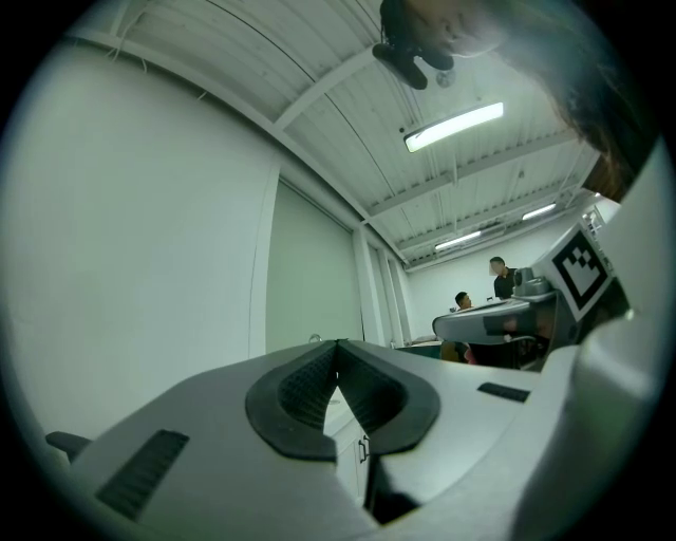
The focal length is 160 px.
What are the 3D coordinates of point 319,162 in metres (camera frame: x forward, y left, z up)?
(1.550, 0.178, 1.147)

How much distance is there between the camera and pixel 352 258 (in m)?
2.283

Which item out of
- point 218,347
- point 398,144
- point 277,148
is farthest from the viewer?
point 398,144

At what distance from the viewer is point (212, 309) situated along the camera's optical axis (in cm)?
60.4

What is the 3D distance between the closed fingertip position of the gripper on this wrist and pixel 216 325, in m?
0.756

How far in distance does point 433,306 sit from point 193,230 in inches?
196.72

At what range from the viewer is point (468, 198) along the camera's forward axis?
2.318 meters

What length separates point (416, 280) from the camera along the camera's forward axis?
4465mm

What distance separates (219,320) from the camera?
2.004 ft

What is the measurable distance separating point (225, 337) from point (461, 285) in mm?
5063

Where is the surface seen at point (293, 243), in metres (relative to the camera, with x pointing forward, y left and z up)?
(1.395, 0.384, 0.214)

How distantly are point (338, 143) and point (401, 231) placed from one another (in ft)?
7.655

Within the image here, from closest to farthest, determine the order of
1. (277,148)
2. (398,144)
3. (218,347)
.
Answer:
(218,347), (277,148), (398,144)

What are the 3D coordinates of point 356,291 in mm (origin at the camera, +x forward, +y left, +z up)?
(2097, -274, -318)

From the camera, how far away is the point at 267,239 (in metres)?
0.971

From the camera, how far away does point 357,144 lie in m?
1.494

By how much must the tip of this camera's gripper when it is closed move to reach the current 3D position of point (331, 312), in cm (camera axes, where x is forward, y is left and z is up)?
(143.7, 5.6, -39.4)

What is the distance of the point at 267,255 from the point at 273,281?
0.829 ft

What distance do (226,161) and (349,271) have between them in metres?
1.731

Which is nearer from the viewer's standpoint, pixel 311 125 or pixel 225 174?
pixel 225 174

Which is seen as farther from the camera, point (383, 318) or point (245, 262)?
point (383, 318)

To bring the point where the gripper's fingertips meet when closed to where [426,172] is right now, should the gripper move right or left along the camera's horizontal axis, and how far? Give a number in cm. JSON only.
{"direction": "right", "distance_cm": 126.1}

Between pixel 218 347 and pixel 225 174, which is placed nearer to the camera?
pixel 218 347

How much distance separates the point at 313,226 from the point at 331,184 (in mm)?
568

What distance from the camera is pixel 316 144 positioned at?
4.756ft

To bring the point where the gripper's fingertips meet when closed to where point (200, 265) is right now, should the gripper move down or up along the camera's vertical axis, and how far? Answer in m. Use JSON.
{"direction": "up", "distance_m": 0.060}

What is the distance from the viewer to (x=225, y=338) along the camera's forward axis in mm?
606
